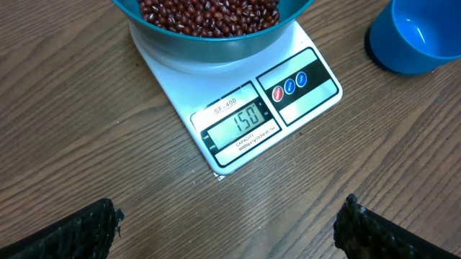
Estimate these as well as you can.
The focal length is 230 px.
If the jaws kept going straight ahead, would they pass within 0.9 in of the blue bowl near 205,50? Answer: No
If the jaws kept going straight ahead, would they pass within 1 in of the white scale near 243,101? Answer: Yes
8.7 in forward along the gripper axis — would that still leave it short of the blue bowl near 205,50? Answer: No
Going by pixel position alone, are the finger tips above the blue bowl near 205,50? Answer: No
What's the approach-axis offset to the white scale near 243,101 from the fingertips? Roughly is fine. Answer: About 14 cm
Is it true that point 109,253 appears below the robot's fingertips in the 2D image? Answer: Yes
